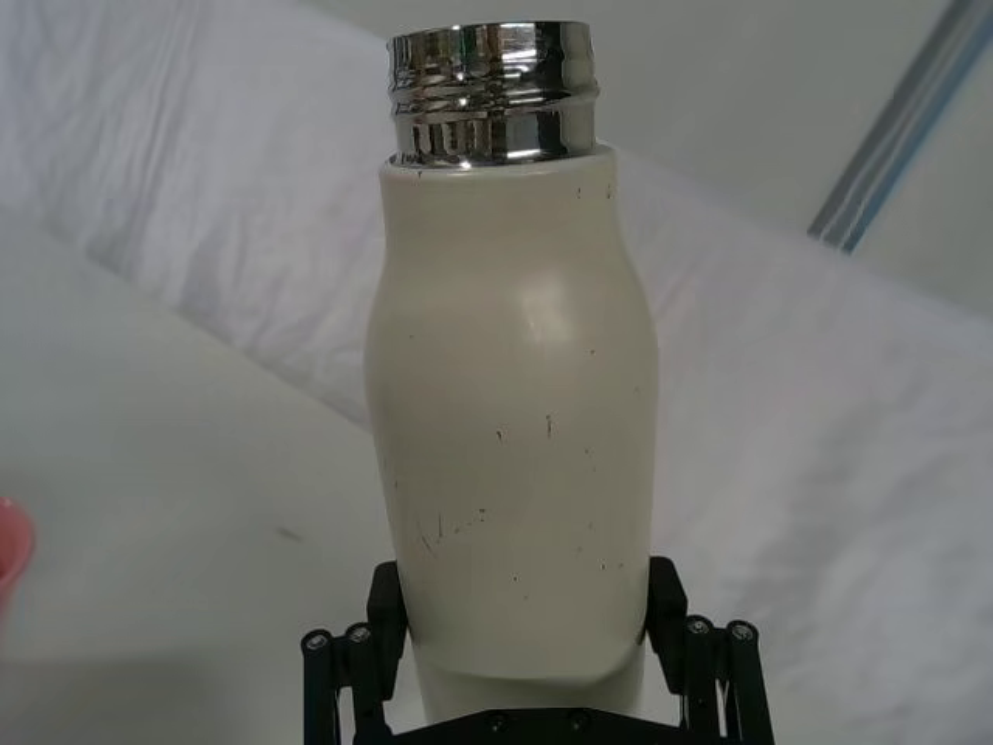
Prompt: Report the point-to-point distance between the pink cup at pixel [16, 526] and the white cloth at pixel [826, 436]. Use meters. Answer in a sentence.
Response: The distance from the pink cup at pixel [16, 526] to the white cloth at pixel [826, 436] is 0.511 m.

